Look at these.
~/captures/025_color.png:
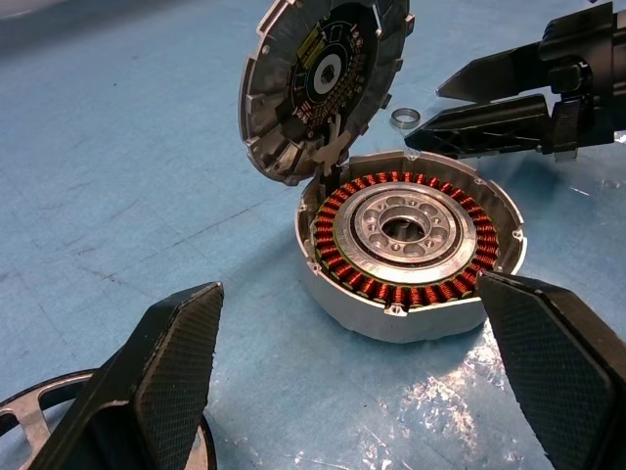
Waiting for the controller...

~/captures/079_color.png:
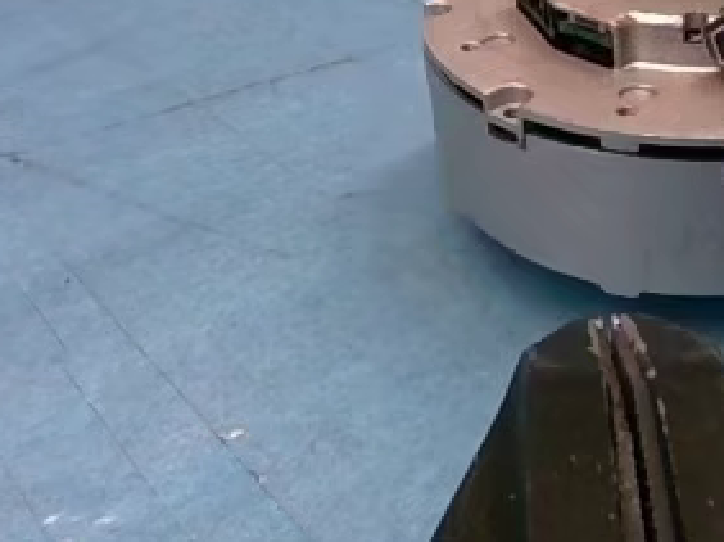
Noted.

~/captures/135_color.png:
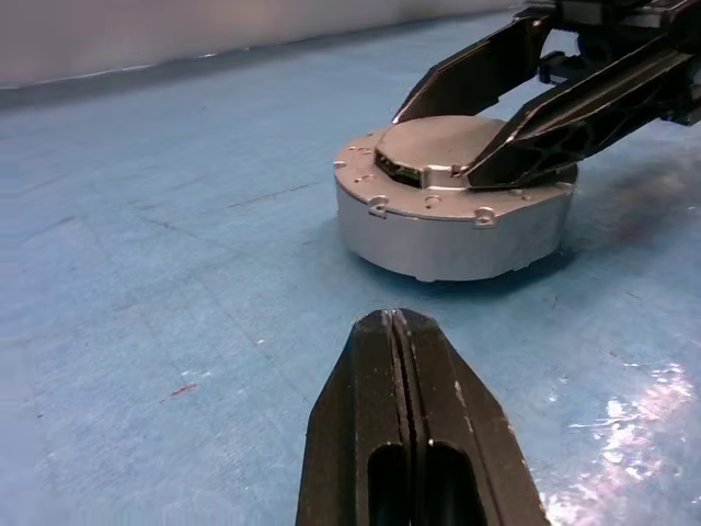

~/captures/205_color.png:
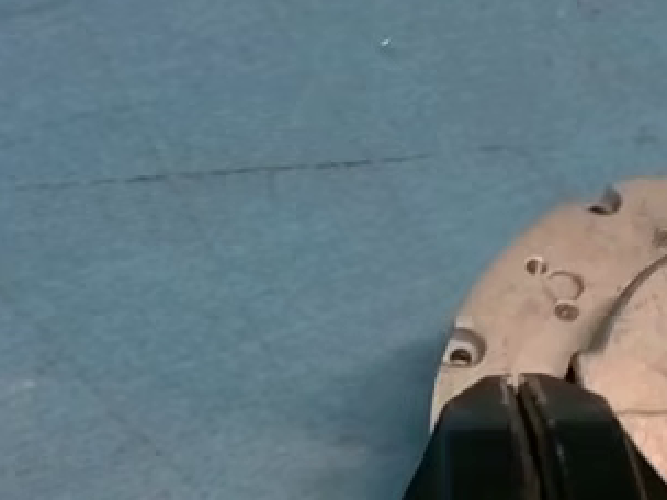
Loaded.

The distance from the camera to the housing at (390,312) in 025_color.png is 13 centimetres.
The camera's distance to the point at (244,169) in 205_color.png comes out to 16 centimetres.
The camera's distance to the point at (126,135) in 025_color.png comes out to 26 centimetres.
